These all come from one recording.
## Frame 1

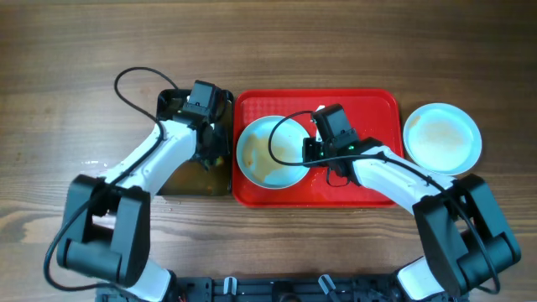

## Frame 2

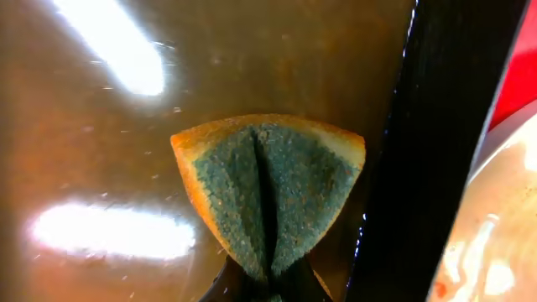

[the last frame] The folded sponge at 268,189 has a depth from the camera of 7.8 cm.
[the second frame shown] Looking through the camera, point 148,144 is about 11.1 cm away.
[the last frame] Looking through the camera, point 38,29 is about 9.9 cm away.
